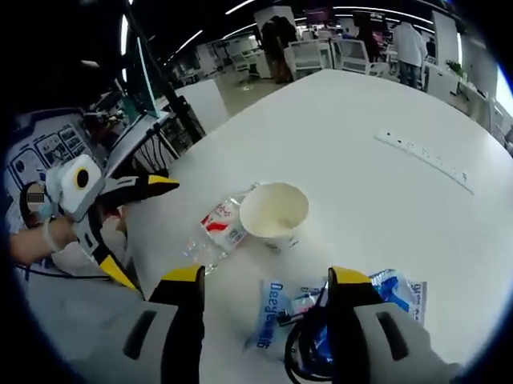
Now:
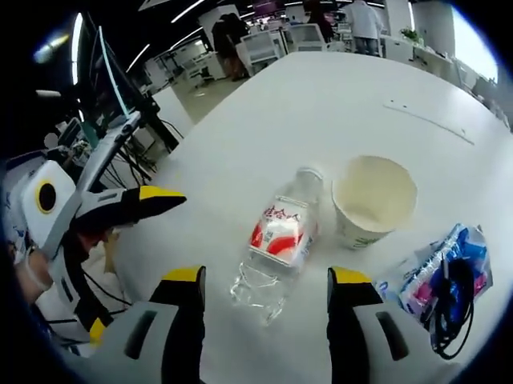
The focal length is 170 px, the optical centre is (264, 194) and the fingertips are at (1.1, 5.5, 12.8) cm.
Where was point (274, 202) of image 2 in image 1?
[224, 200]
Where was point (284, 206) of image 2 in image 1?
[227, 205]
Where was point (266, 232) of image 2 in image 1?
[210, 218]
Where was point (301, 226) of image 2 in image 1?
[229, 220]
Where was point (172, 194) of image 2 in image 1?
[171, 181]
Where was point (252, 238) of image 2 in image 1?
[203, 220]
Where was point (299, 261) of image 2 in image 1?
[225, 242]
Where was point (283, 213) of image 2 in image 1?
[223, 209]
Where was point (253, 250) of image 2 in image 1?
[201, 228]
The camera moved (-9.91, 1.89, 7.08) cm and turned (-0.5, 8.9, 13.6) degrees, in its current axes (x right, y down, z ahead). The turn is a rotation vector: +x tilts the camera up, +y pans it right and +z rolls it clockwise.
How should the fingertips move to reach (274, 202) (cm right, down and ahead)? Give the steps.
Match in image 1: (224, 200)
Lens distortion: small
Corrected for the turn = (224, 200) rotated by (0.5, -8.9, -13.6) degrees = (198, 212)
Shift in x = 198 - 274 = -76 px
Pixels from centre = 198 - 264 = -66 px
Depth = (focal length * move right - pixels from centre * move ahead) / shift = (170 * (-9.91) - (-66) * 7.08) / (-76) = (-1684.7 - (-467.28)) / (-76) = -1217.42 / (-76) = 16.0 cm
Right of the camera = (x - centre x) * depth / focal length = (274 - 264) * 16.0 / 170 = 0.9 cm
Down from the camera = (y - centre y) * depth / focal length = (202 - 194) * 16.0 / 170 = 0.8 cm
Offset = (right, down, depth) - fingertips = (0.9, 0.8, 16.0) - (1.1, 5.5, 12.8) = (-0.2, -4.7, 3.2) cm
Between the fingers? no
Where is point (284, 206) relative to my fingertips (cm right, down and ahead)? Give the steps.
Match in image 1: (227, 205)
Lens distortion: small
Corrected for the turn = (227, 205) rotated by (0.5, -8.9, -13.6) degrees = (202, 216)
Shift in x = 202 - 284 = -82 px
Pixels from centre = 202 - 264 = -62 px
Depth = (focal length * move right - pixels from centre * move ahead) / shift = (170 * (-9.91) - (-62) * 7.08) / (-82) = (-1684.7 - (-438.96)) / (-82) = -1245.74 / (-82) = 15.2 cm
Right of the camera = (x - centre x) * depth / focal length = (284 - 264) * 15.2 / 170 = 1.8 cm
Down from the camera = (y - centre y) * depth / focal length = (206 - 194) * 15.2 / 170 = 1.1 cm
Offset = (right, down, depth) - fingertips = (1.8, 1.1, 15.2) - (1.1, 5.5, 12.8) = (0.7, -4.4, 2.4) cm
Between the fingers? no
